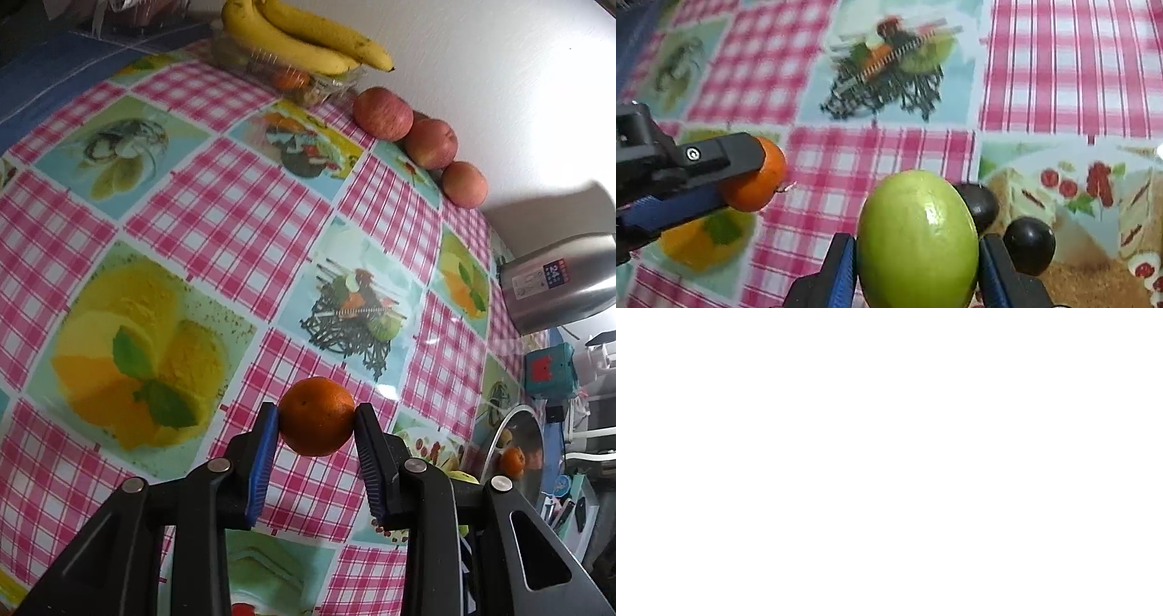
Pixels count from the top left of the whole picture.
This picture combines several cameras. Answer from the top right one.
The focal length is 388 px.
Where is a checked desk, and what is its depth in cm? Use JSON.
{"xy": [1080, 40], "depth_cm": 20.6}
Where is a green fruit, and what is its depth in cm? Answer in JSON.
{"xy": [918, 251], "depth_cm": 10.2}
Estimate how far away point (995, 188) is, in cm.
18.6
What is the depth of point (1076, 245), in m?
0.162
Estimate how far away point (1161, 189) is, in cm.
15.8
